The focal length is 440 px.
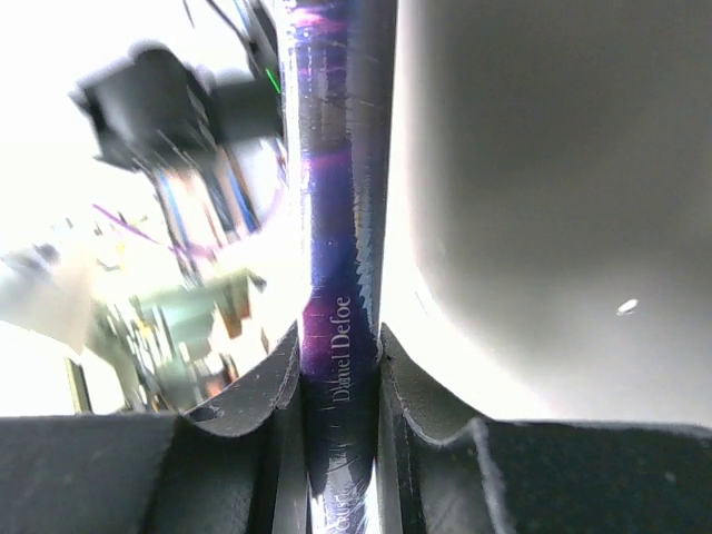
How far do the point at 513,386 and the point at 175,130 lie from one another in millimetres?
270

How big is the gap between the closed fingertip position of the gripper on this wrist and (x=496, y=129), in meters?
0.093

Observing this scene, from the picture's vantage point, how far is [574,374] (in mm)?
164

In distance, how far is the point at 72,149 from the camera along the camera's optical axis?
31.3 cm

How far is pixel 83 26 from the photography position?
530 millimetres

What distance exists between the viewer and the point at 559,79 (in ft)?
0.434

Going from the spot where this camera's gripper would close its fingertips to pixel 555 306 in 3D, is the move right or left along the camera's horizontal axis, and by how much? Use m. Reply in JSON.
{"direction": "right", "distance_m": 0.079}

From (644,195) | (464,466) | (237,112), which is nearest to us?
(464,466)

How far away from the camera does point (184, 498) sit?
0.035 metres

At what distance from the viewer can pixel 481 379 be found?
226 millimetres

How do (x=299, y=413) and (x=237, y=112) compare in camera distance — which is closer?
(x=299, y=413)

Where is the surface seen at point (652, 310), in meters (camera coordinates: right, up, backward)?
(0.088, -0.012, -0.128)

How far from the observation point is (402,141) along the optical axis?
0.738 ft

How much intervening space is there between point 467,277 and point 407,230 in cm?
5.3

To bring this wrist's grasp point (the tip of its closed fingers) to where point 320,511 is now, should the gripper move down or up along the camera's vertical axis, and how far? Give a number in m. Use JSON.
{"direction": "down", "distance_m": 0.037}

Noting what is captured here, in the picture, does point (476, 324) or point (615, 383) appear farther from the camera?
point (476, 324)

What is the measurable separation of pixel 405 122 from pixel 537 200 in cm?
8.8

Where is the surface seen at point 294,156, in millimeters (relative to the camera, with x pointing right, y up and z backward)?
(-10, 19, -72)

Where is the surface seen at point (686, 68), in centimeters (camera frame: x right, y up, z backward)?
(7.8, 4.8, -10.1)

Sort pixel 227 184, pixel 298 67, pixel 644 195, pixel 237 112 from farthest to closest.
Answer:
1. pixel 227 184
2. pixel 237 112
3. pixel 644 195
4. pixel 298 67

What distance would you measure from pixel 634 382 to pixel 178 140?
1.000 feet

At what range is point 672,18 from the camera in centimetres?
10.1

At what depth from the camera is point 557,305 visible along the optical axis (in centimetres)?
16.3

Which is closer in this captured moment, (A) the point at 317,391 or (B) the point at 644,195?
(A) the point at 317,391

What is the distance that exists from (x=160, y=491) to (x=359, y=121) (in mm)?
56

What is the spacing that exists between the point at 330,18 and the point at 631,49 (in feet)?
0.302

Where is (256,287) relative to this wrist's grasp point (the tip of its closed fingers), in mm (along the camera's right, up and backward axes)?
(-190, -13, -699)
